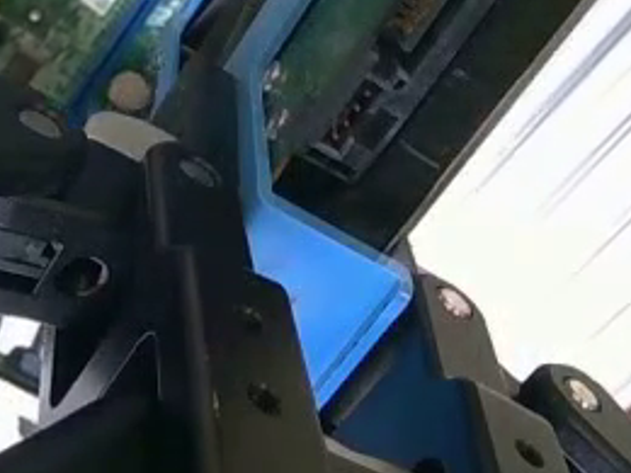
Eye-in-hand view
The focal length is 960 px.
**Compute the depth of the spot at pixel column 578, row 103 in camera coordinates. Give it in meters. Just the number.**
0.489

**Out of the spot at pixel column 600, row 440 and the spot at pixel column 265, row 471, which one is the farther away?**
spot at pixel column 600, row 440

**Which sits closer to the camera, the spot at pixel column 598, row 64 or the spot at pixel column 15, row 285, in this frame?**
spot at pixel column 15, row 285

